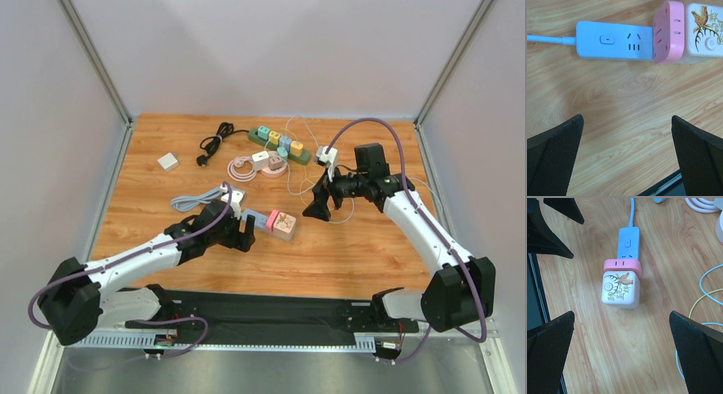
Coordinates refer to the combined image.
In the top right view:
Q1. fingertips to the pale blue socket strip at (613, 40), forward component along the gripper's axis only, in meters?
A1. 0.107

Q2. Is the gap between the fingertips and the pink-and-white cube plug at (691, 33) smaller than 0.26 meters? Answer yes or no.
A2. yes

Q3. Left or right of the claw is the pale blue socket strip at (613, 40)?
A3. left

